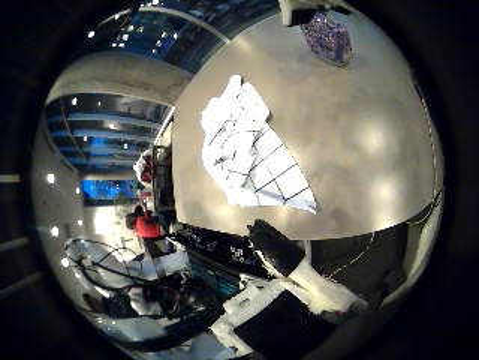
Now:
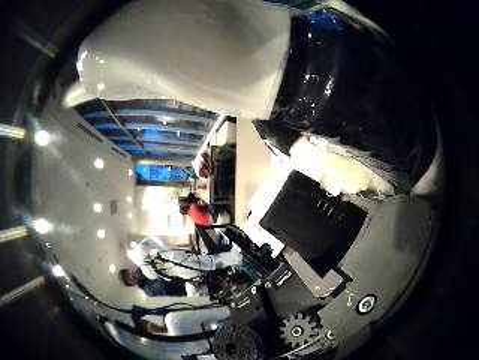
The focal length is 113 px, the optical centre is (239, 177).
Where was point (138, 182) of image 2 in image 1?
[86, 202]
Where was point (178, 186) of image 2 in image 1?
[126, 204]
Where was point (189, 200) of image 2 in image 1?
[136, 214]
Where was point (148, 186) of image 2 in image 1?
[96, 207]
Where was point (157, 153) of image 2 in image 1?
[102, 166]
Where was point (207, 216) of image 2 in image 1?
[156, 228]
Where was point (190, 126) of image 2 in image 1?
[138, 133]
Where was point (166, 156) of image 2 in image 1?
[111, 169]
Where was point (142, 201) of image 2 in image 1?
[93, 224]
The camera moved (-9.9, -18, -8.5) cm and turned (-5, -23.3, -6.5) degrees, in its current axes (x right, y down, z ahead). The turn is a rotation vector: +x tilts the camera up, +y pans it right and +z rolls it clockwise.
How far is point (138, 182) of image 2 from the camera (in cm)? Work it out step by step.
Same point in image 1: (86, 202)
Lens distortion: too large to triangulate
Depth by eye ~ 503.7 cm
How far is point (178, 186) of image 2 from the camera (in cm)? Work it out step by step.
Same point in image 1: (126, 204)
Lens distortion: too large to triangulate
Depth by eye ~ 602.3 cm
